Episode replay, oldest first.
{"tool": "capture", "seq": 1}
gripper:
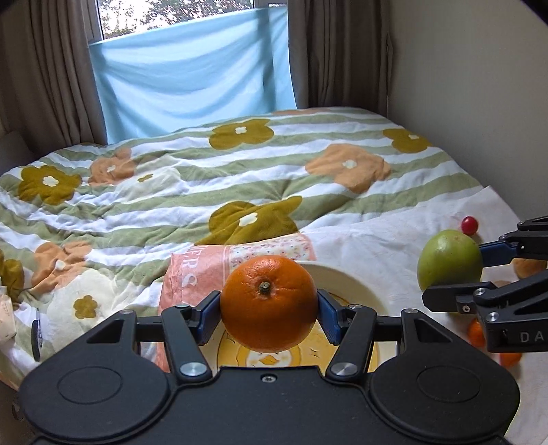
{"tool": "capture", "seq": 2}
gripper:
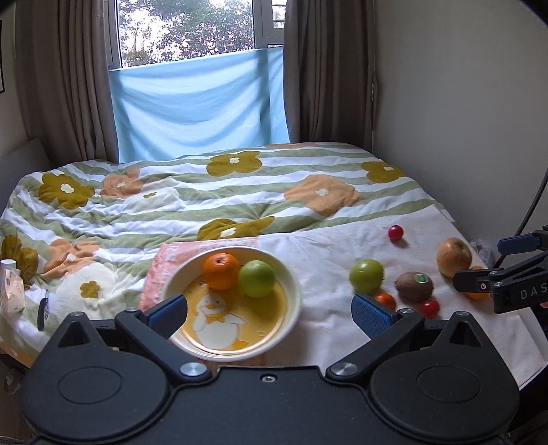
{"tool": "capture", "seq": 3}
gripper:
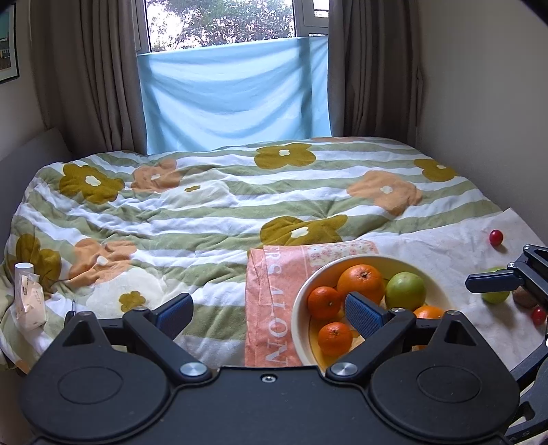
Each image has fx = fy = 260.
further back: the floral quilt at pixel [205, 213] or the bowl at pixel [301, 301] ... the floral quilt
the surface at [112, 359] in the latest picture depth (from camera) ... 6 cm
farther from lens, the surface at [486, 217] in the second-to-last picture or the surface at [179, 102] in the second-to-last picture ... the surface at [179, 102] in the second-to-last picture
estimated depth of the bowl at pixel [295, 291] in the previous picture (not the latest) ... 34 cm
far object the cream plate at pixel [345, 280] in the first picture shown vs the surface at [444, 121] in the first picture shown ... the surface at [444, 121] in the first picture shown
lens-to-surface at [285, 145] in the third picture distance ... 114 cm
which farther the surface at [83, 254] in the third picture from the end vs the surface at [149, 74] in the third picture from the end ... the surface at [149, 74] in the third picture from the end
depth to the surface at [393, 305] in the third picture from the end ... 26 cm
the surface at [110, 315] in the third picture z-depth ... 49 cm
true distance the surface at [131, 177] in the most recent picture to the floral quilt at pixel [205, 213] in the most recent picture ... 52 cm
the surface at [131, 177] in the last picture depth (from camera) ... 103 cm
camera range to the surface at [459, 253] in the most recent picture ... 34 cm
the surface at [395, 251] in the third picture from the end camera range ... 31 cm
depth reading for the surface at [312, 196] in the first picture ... 68 cm
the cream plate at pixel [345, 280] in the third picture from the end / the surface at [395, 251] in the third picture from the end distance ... 11 cm
